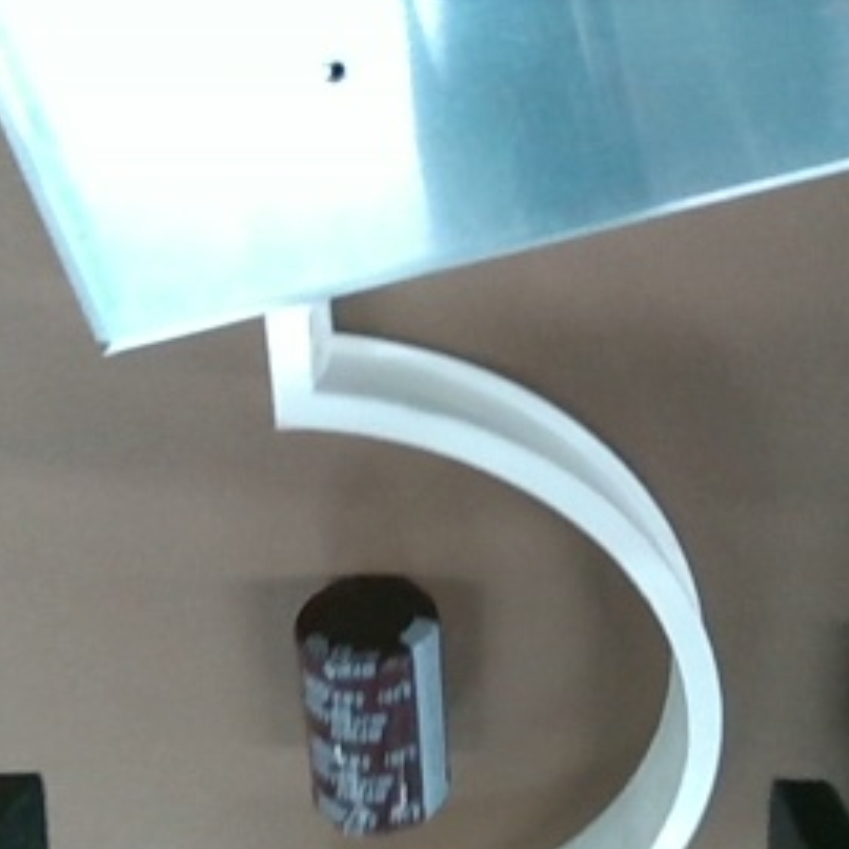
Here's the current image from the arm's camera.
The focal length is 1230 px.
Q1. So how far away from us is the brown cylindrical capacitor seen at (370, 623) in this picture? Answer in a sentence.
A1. By my estimate, the brown cylindrical capacitor seen at (370, 623) is 0.248 m from the camera.

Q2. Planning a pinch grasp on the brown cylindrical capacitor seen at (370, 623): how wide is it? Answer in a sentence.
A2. The width across the brown cylindrical capacitor seen at (370, 623) works out to 0.027 m.

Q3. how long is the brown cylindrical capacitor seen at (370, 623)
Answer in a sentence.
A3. The longest measurement of the brown cylindrical capacitor seen at (370, 623) is around 0.054 m.

